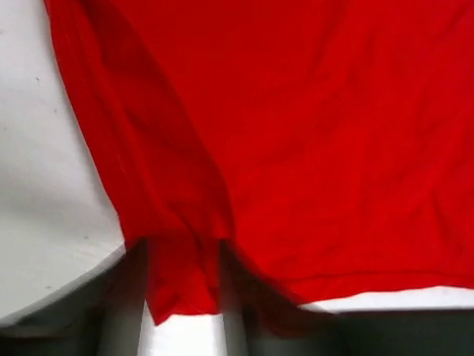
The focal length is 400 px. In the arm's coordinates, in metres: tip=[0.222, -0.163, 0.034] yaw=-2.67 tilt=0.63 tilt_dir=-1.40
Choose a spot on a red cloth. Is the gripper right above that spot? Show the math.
Red cloth: at (309, 109)
Where the gripper would land: (173, 228)
Gap right in the picture ≈ 0.061 m
Gap up in the picture ≈ 0.046 m
Picture right, in the arm's axes = (cos(yaw), sin(yaw)) = (cos(-2.67), sin(-2.67)) = (-0.891, -0.454)
Picture up, in the arm's axes = (-sin(yaw), cos(yaw)) = (0.454, -0.891)
Move = gap right × picture right + gap up × picture up = 0.061 × (-0.891, -0.454) + 0.046 × (0.454, -0.891) = (-0.033, -0.069) m
Goal = tip + move = (0.222, -0.163) + (-0.033, -0.069) = (0.189, -0.232) m
Distance to move = √((-0.033)² + (-0.069)²) = 0.076 m
Lined up (within 0.02 m)? 0.076 ≥ 0.02, so no
